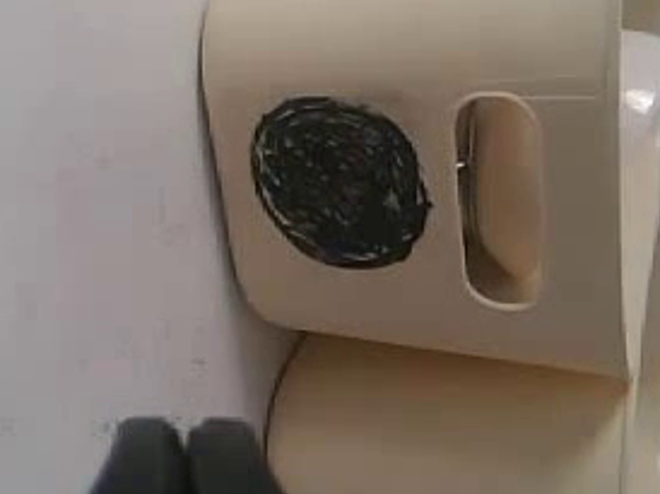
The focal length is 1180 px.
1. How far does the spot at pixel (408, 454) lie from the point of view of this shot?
Looks like 473 mm.
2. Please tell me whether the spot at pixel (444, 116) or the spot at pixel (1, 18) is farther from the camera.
The spot at pixel (444, 116) is further away.
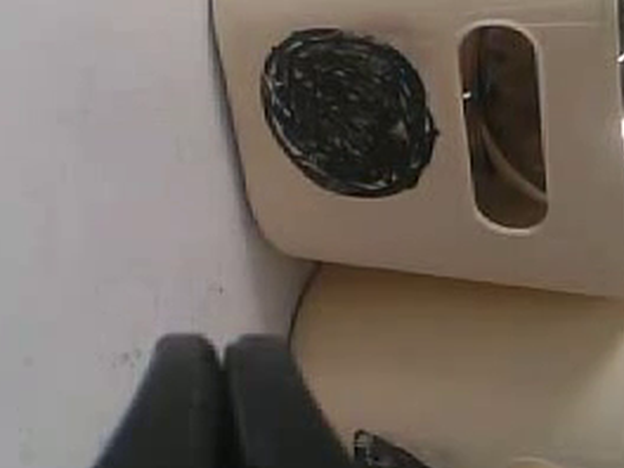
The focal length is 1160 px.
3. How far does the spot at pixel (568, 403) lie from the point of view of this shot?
Looks like 450 mm.
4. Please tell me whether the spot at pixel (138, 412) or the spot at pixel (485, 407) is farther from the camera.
The spot at pixel (485, 407) is further away.
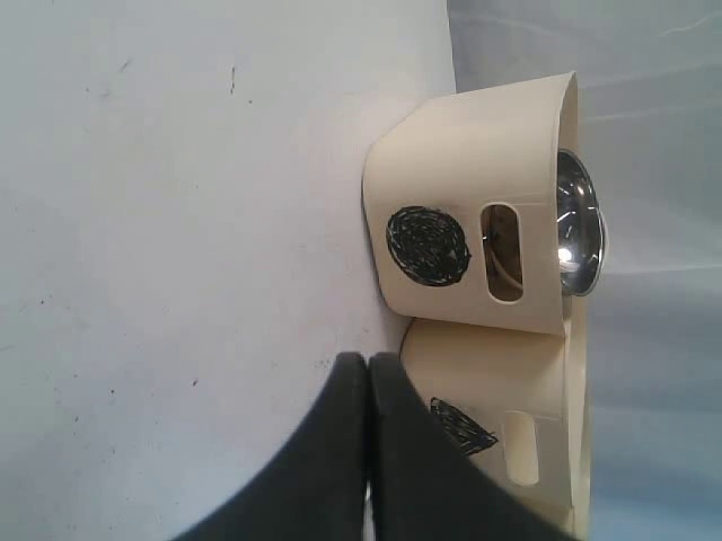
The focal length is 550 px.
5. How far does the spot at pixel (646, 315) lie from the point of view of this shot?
Looks like 774 mm.
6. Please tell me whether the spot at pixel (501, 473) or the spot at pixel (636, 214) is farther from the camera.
The spot at pixel (636, 214) is further away.
